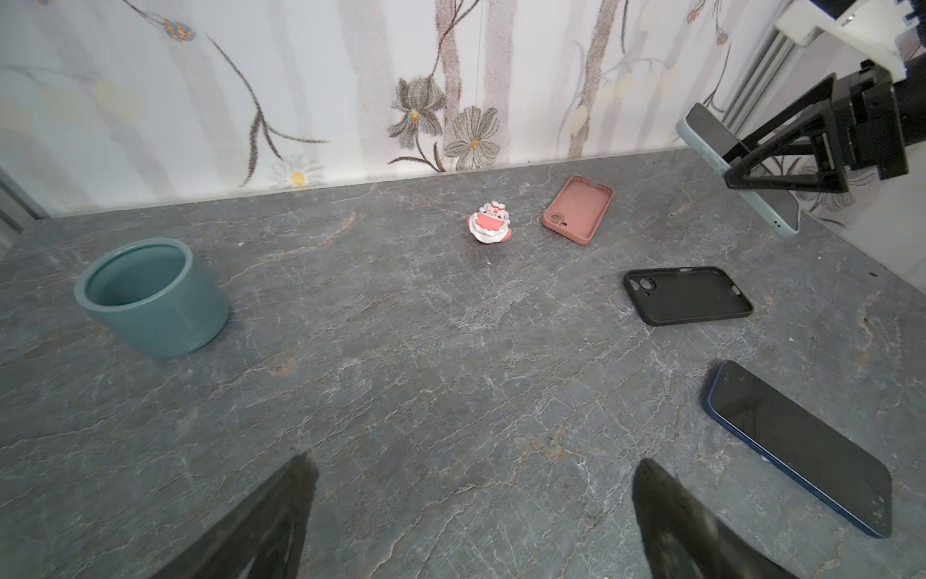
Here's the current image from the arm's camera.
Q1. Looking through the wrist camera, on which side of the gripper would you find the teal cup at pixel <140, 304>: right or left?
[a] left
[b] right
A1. a

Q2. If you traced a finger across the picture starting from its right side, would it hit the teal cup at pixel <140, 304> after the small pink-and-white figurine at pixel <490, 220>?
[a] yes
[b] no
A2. a

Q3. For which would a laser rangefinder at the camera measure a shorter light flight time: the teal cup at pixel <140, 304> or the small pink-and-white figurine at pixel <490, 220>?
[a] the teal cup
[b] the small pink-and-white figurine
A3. a

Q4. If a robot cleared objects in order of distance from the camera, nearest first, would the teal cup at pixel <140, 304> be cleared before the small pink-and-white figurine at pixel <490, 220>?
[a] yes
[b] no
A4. a

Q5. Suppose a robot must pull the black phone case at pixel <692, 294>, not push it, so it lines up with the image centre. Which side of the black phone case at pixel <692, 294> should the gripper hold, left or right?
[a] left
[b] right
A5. a

